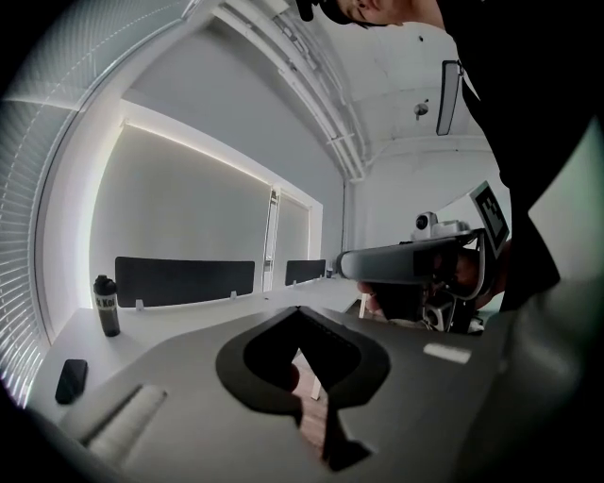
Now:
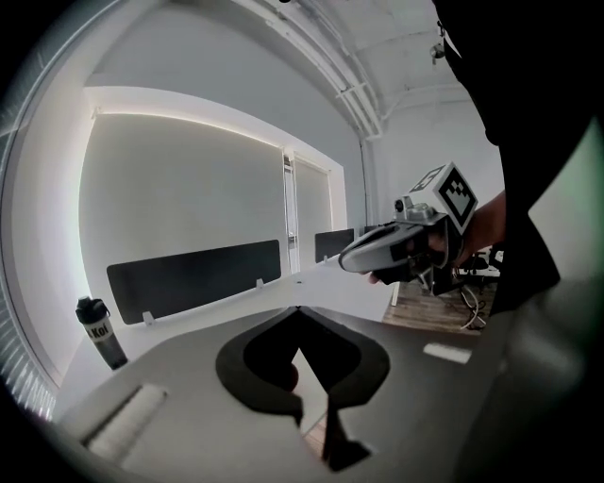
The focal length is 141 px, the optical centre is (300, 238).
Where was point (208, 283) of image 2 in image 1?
[192, 287]
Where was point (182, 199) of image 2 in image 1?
[182, 215]
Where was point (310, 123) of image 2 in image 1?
[298, 165]
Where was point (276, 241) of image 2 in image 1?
[253, 263]
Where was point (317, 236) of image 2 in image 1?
[290, 263]
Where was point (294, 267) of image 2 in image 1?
[267, 286]
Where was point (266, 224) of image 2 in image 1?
[246, 247]
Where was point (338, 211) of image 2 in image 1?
[314, 243]
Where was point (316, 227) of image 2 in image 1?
[291, 255]
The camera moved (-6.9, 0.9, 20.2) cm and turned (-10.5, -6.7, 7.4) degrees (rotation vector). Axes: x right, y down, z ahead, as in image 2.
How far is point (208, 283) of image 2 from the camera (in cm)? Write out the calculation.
Match in image 1: (192, 287)
Lens distortion: too large to triangulate
Depth by eye ≈ 54.4 cm
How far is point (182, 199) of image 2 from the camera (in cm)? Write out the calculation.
Match in image 1: (182, 215)
Lens distortion: too large to triangulate
Depth by eye ≈ 60.1 cm
